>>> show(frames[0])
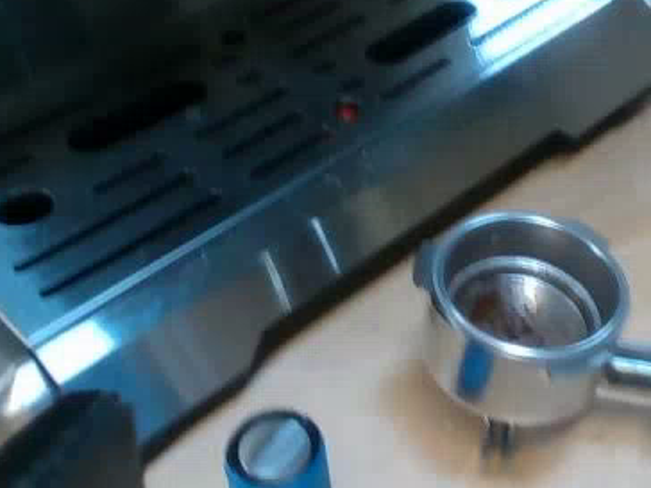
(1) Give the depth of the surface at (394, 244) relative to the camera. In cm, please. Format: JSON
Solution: {"value_cm": 40.7}
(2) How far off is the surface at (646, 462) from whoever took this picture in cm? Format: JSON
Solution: {"value_cm": 34.4}
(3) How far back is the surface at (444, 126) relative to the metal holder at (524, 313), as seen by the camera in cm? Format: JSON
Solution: {"value_cm": 5.8}
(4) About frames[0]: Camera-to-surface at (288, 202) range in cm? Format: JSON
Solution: {"value_cm": 36.4}
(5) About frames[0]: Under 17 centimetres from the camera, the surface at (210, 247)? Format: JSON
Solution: {"value": false}
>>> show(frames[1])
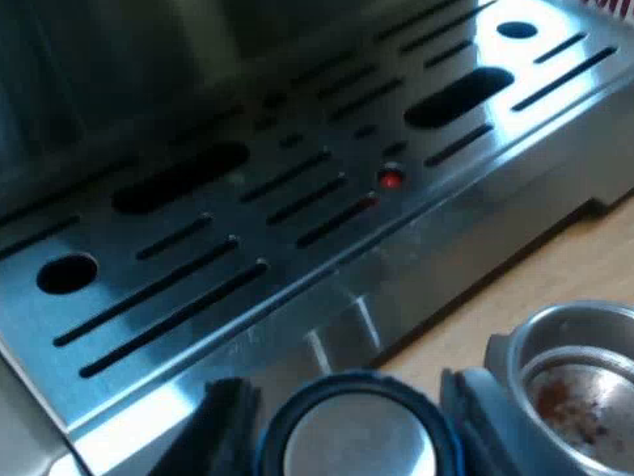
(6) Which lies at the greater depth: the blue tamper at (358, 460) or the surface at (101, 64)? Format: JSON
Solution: {"value": "surface at (101, 64)"}
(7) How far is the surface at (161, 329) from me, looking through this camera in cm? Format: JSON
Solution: {"value_cm": 24.1}
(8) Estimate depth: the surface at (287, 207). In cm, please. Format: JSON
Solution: {"value_cm": 27.7}
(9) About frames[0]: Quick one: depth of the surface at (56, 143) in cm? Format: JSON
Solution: {"value_cm": 39.3}
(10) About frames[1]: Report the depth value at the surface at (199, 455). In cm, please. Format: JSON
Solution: {"value_cm": 9.2}
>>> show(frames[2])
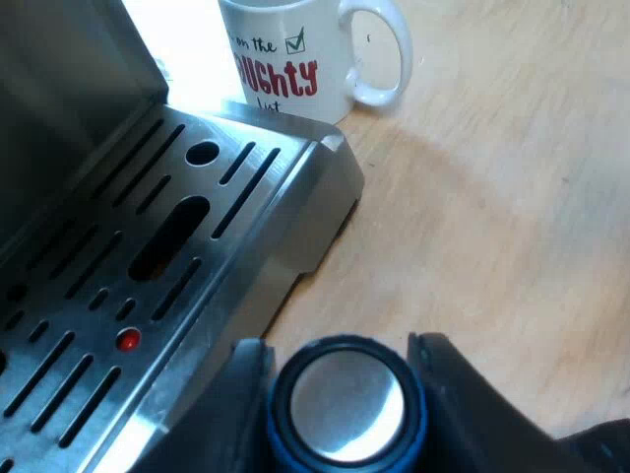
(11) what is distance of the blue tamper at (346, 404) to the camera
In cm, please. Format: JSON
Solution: {"value_cm": 9.7}
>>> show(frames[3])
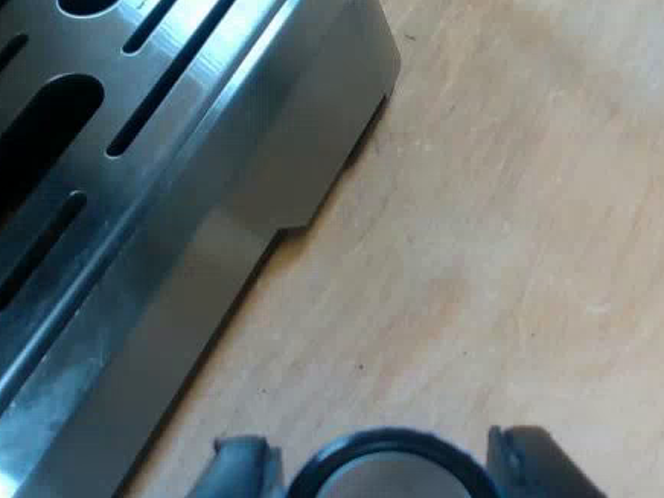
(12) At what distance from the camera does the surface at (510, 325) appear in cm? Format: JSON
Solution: {"value_cm": 25.8}
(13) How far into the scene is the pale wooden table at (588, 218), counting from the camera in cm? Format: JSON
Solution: {"value_cm": 27.7}
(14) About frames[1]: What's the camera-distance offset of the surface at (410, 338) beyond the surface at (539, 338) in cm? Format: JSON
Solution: {"value_cm": 8.0}
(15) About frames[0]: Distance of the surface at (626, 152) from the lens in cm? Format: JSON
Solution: {"value_cm": 45.5}
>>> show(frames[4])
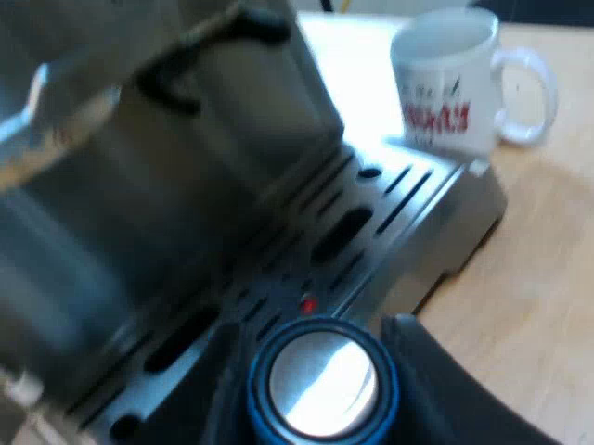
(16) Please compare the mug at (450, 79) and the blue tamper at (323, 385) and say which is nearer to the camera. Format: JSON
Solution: {"value": "blue tamper"}
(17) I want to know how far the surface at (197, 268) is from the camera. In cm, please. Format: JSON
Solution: {"value_cm": 36.7}
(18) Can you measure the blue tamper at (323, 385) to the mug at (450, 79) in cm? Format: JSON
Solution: {"value_cm": 34.9}
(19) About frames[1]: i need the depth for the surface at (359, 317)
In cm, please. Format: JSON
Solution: {"value_cm": 25.5}
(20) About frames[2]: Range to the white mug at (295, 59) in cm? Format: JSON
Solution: {"value_cm": 36.7}
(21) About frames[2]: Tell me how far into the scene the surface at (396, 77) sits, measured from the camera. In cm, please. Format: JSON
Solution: {"value_cm": 44.0}
